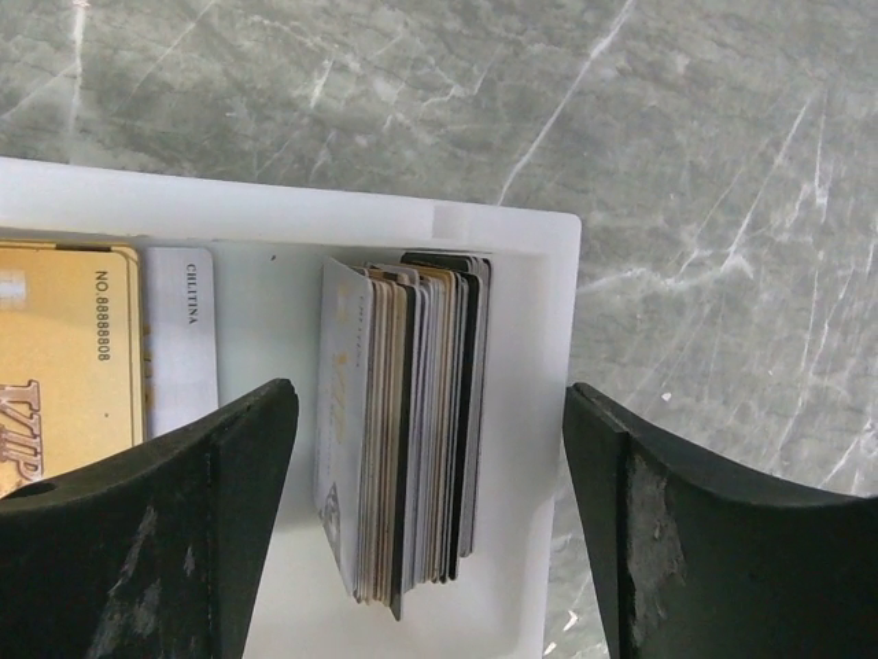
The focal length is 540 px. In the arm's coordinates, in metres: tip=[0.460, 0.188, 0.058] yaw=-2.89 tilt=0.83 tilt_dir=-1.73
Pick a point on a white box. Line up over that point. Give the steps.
White box: pixel (535, 343)
Going straight down, the gripper lands at: (438, 386)
Error right in the picture ≈ 0.017 m
Error up in the picture ≈ 0.015 m
Picture right, in the arm's axes = (cos(yaw), sin(yaw)) = (cos(-2.89), sin(-2.89)) = (-0.969, -0.249)
Picture up, in the arm's axes = (-sin(yaw), cos(yaw)) = (0.249, -0.969)
Move = error right × picture right + error up × picture up = 0.017 × (-0.969, -0.249) + 0.015 × (0.249, -0.969) = (-0.013, -0.019) m
Target = tip + move = (0.460, 0.188) + (-0.013, -0.019) = (0.447, 0.169) m
Distance to move = √((-0.013)² + (-0.019)²) = 0.023 m
Lined up to begin with (within 0.02 m)? 0.023 ≥ 0.02, so no
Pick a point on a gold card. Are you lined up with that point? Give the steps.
Gold card: pixel (54, 357)
Going straight down, the gripper lands at: (438, 386)
Error right in the picture ≈ -0.096 m
Error up in the picture ≈ 0.009 m
Picture right, in the arm's axes = (cos(yaw), sin(yaw)) = (cos(-2.89), sin(-2.89)) = (-0.969, -0.249)
Picture up, in the arm's axes = (-sin(yaw), cos(yaw)) = (0.249, -0.969)
Move = error right × picture right + error up × picture up = -0.096 × (-0.969, -0.249) + 0.009 × (0.249, -0.969) = (0.095, 0.015) m
Target = tip + move = (0.460, 0.188) + (0.095, 0.015) = (0.555, 0.203) m
Distance to move = √(0.095² + 0.015²) = 0.096 m
Lined up (within 0.02 m)? 0.096 ≥ 0.02, so no
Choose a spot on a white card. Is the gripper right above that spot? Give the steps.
White card: pixel (177, 337)
Going straight down, the gripper lands at: (438, 386)
Error right in the picture ≈ -0.066 m
Error up in the picture ≈ 0.011 m
Picture right, in the arm's axes = (cos(yaw), sin(yaw)) = (cos(-2.89), sin(-2.89)) = (-0.969, -0.249)
Picture up, in the arm's axes = (-sin(yaw), cos(yaw)) = (0.249, -0.969)
Move = error right × picture right + error up × picture up = -0.066 × (-0.969, -0.249) + 0.011 × (0.249, -0.969) = (0.067, 0.006) m
Target = tip + move = (0.460, 0.188) + (0.067, 0.006) = (0.527, 0.194) m
Distance to move = √(0.067² + 0.006²) = 0.067 m
Lined up (within 0.02 m)? 0.067 ≥ 0.02, so no
